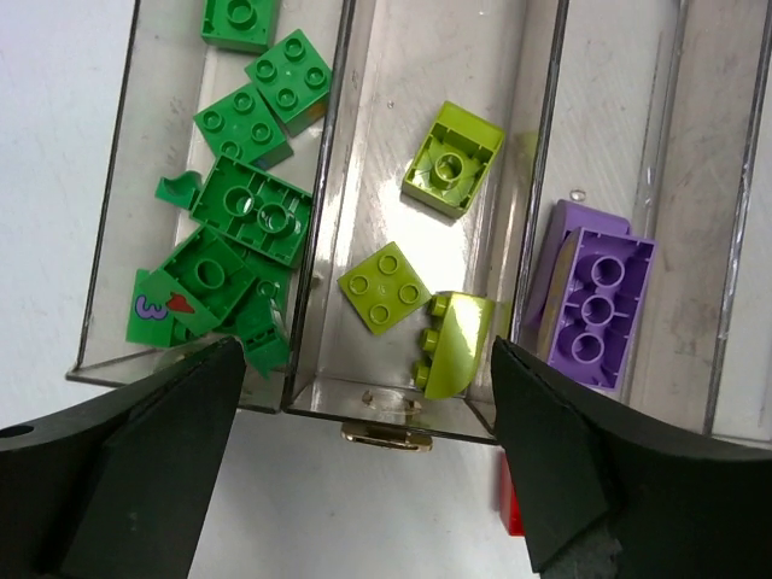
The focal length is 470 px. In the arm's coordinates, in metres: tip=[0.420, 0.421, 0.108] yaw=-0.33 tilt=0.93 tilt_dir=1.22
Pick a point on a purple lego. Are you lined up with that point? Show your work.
Purple lego: at (601, 268)
Going straight down, the gripper lands at: (368, 337)
Gap right in the image ≈ 0.096 m
Gap up in the image ≈ 0.032 m
Image right, in the arm's axes = (cos(yaw), sin(yaw)) = (cos(-0.33), sin(-0.33)) = (0.946, -0.324)
Image up, in the arm's axes = (-sin(yaw), cos(yaw)) = (0.324, 0.946)
Move = gap right · image right + gap up · image up = 0.096 · (0.946, -0.324) + 0.032 · (0.324, 0.946) = (0.101, -0.001) m
Target = tip + move = (0.420, 0.421) + (0.101, -0.001) = (0.521, 0.420) m
Length of the move = √(0.101² + (-0.001)²) = 0.101 m
Lined up (within 0.02 m)? 0.101 ≥ 0.02, so no
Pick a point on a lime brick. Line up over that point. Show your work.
Lime brick: at (384, 290)
Going straight down, the gripper lands at: (368, 337)
Gap right in the image ≈ 0.007 m
Gap up in the image ≈ 0.023 m
Image right, in the arm's axes = (cos(yaw), sin(yaw)) = (cos(-0.33), sin(-0.33)) = (0.946, -0.324)
Image up, in the arm's axes = (-sin(yaw), cos(yaw)) = (0.324, 0.946)
Move = gap right · image right + gap up · image up = 0.007 · (0.946, -0.324) + 0.023 · (0.324, 0.946) = (0.014, 0.019) m
Target = tip + move = (0.420, 0.421) + (0.014, 0.019) = (0.434, 0.440) m
Length of the move = √(0.014² + 0.019²) = 0.024 m
Lined up to begin with (within 0.02 m)? 0.024 ≥ 0.02, so no
